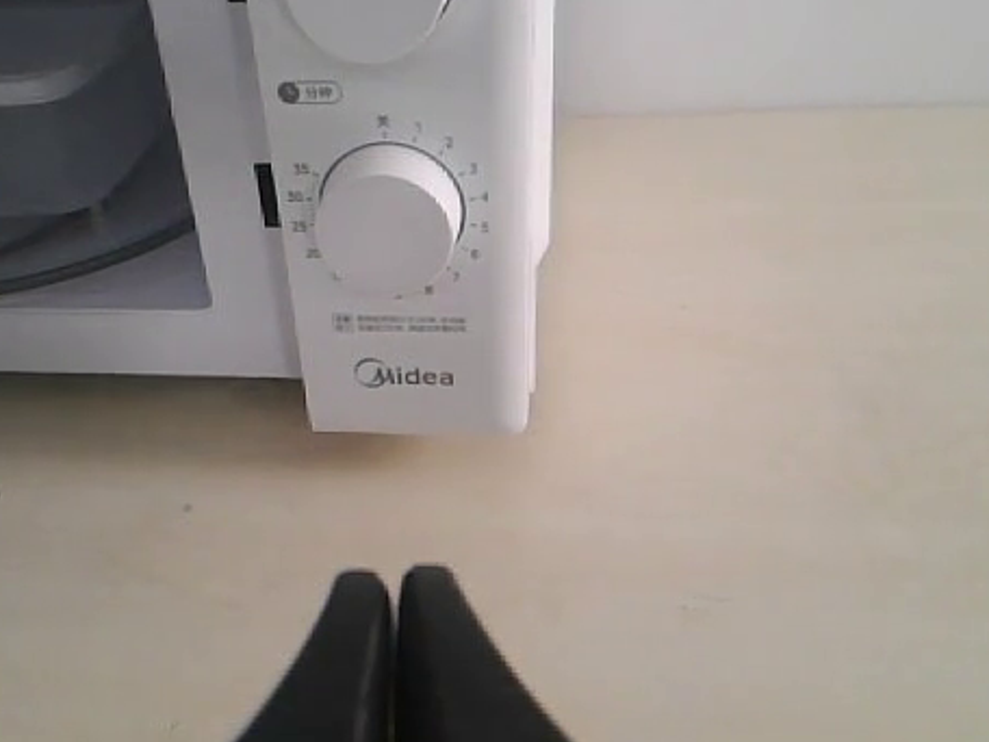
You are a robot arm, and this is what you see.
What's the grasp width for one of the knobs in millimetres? 42 mm
